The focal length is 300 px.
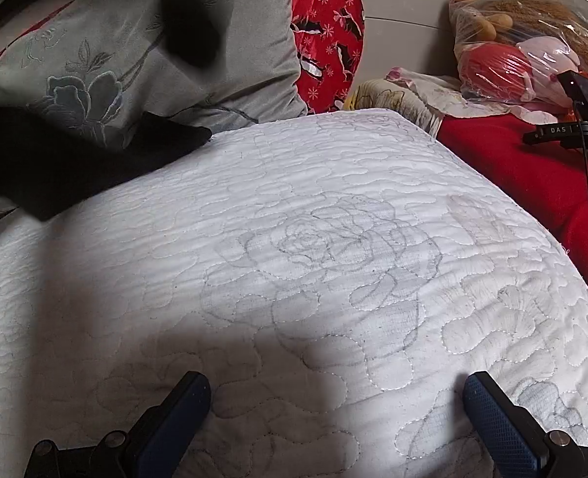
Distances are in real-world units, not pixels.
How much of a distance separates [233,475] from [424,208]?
6.87 inches

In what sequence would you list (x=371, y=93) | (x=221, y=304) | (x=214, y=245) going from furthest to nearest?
(x=371, y=93), (x=214, y=245), (x=221, y=304)

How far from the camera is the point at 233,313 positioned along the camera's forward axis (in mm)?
128

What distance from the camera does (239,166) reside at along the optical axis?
240 mm

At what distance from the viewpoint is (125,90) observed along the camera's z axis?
0.276 meters

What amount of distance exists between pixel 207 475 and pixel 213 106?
351mm

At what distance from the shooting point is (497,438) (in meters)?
0.060

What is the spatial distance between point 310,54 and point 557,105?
50.9 centimetres

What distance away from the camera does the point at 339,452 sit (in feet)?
0.263

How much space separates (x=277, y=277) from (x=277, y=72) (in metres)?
0.281

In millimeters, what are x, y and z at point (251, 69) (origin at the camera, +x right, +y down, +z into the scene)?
(-53, -192, 302)

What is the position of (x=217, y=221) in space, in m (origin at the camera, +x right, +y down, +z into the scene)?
(-0.047, -0.012, 0.182)

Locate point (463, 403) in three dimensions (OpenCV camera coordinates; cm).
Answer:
(6.2, 5.9, 8.6)

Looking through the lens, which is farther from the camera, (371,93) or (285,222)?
(371,93)

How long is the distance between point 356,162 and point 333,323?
0.147m

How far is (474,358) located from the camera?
99 millimetres

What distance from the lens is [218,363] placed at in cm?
11.0

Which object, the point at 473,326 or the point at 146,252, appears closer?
the point at 473,326

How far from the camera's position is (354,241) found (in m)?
0.156

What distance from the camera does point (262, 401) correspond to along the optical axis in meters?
0.097

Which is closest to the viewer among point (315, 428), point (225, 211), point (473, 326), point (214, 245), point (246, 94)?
point (315, 428)

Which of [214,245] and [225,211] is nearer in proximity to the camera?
[214,245]

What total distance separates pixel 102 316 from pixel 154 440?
0.095 m
